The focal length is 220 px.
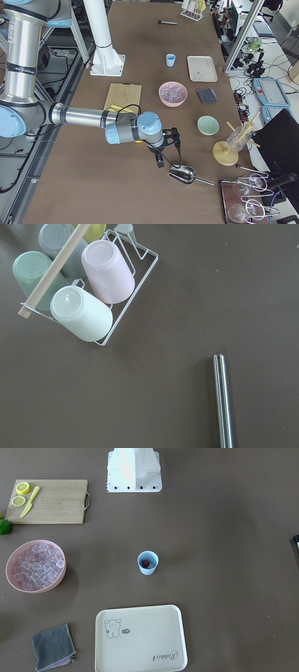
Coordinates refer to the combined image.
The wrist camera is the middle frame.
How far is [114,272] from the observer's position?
0.322 metres

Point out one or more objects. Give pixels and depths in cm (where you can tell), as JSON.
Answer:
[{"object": "wire cup rack", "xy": [81, 280]}, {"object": "steel muddler", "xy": [223, 401], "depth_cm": 40.7}]

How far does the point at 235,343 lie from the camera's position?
43.8 cm

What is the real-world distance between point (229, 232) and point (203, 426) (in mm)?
412

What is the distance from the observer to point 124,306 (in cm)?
47.0

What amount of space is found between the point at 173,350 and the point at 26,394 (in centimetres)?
32.6

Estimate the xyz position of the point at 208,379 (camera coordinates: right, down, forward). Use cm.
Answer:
(11.7, 8.4, 43.3)

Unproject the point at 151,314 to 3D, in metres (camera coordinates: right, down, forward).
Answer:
(0.005, -0.049, 0.462)

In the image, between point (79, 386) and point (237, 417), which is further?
point (79, 386)

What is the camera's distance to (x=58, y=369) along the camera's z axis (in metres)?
0.463

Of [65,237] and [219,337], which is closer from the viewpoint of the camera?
[65,237]

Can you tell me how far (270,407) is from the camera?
413mm

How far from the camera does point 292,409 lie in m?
0.408

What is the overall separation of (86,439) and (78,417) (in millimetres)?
47

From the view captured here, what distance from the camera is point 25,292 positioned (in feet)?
1.091

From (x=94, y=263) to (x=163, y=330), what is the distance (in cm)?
20.2

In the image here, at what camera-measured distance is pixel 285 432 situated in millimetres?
404
